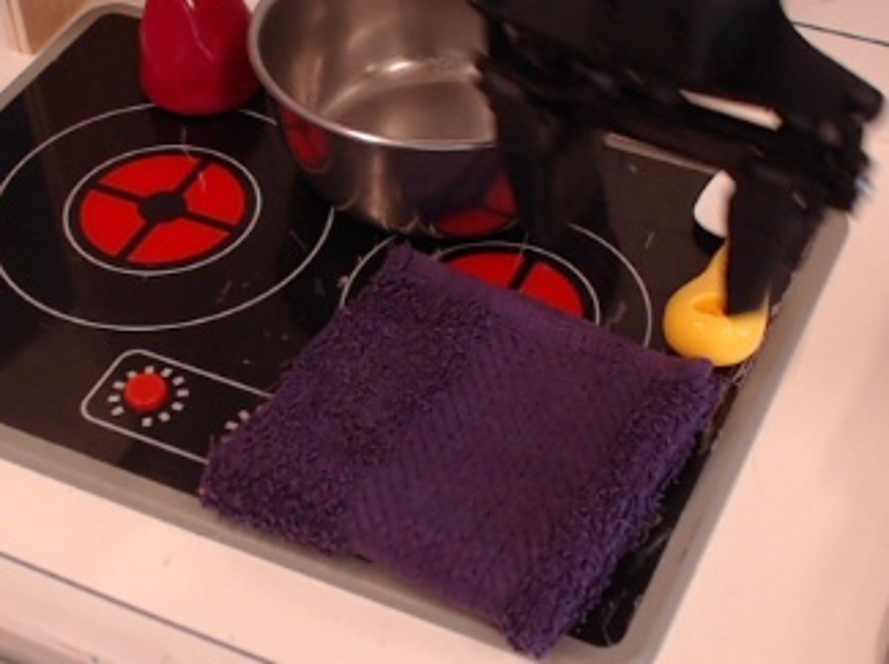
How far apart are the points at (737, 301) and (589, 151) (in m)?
0.061
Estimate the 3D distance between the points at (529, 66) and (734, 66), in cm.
5.3
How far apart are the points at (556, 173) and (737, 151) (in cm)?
5.5
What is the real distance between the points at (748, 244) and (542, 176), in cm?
5.7
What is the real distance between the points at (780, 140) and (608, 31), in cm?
4.6
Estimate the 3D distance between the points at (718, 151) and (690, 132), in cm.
0.8
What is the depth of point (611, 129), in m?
0.402
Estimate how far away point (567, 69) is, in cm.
40.5
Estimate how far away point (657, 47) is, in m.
0.368
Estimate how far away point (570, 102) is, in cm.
40.3
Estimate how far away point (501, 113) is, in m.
0.405
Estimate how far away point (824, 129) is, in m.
0.372
